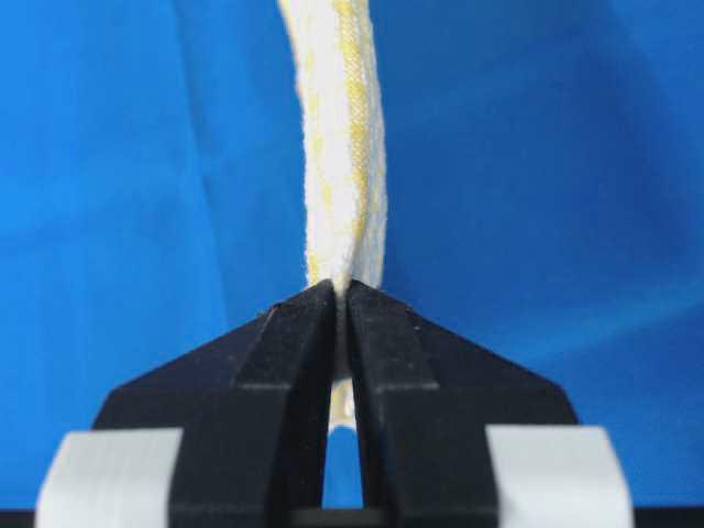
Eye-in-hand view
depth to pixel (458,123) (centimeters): 32.2
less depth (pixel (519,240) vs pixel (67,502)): pixel (67,502)
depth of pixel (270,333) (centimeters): 11.3
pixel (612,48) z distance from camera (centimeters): 31.7
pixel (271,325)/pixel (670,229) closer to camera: pixel (271,325)
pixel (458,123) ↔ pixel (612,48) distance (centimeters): 7.5
